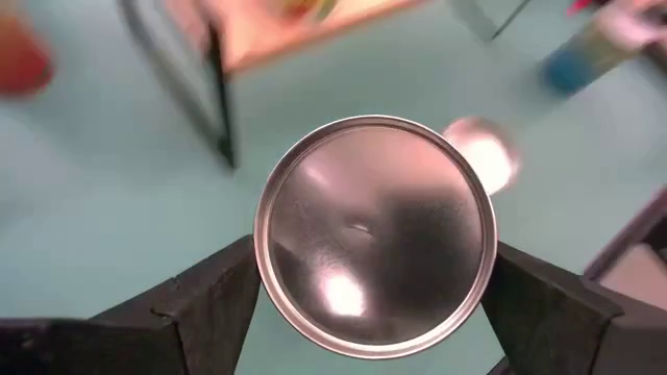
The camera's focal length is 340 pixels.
Query: Pick the farther one: the surface at (545, 323) or the surface at (59, 210).
Result: The surface at (59, 210).
Query: Can you tell how far the surface at (40, 113) is from the camera? Round it.
Result: Roughly 29 cm.
Query: Say the depth of the surface at (327, 276). Round it.
Result: Roughly 9 cm.
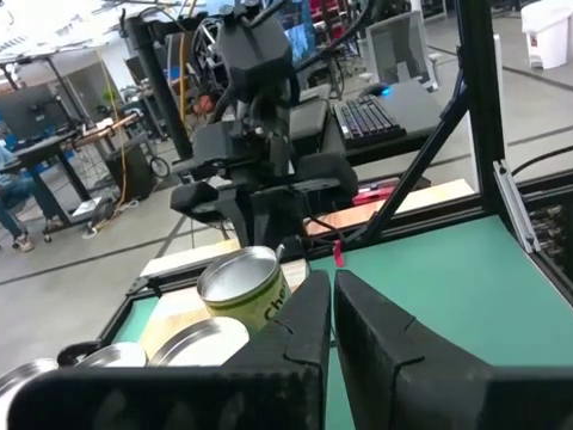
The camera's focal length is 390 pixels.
Query: Pick the farther one: the surface at (559, 139) or the surface at (235, 78).
Result: The surface at (559, 139).
Query: Can you tell how far the surface at (536, 25) is from the camera? Round it.
Result: Roughly 387 cm.
Query: Say the depth of the surface at (65, 266). Round it.
Result: Roughly 358 cm.
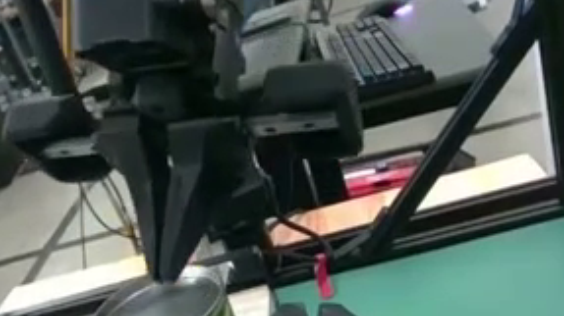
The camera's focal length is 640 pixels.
Query: Pick the farther one: the surface at (248, 93) or the surface at (321, 269).
Result: The surface at (321, 269).
Query: Can you tell how far the surface at (205, 210) is from the camera? Round it.
Result: Roughly 32 cm.
Query: Say the depth of the surface at (99, 114). Round it.
Result: Roughly 36 cm.
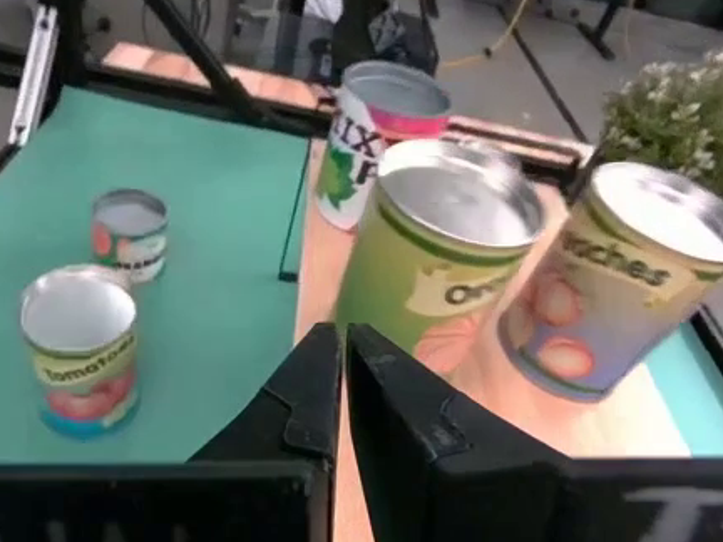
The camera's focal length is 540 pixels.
Query: Pick the farther one: the surface at (106, 71) or the surface at (382, 111).
Result: The surface at (106, 71).
Query: Can you tell how far the surface at (92, 263) is from the camera? Round it.
Result: Roughly 45 cm.
Query: Say the depth of the surface at (84, 427). Round it.
Result: Roughly 33 cm.
